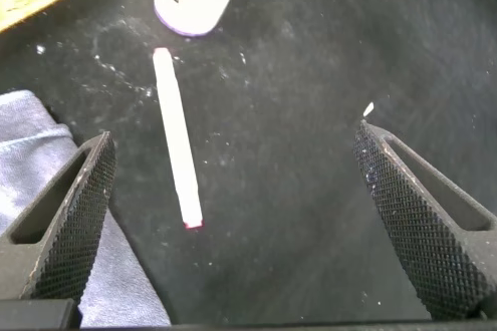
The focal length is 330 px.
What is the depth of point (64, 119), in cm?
25.0
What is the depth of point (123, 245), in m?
0.225
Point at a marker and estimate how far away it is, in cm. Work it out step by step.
Location: (177, 140)
Edges: (160, 48), (194, 227)
Size in the image = sqrt((194 - 160)^2 + (227 - 48)^2) = 182 px
Physical size: about 15.7 cm
Depth = focal length * physical size / size in the image = 330 * 15.7 / 182 = 28.5 cm
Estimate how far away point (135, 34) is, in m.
0.287
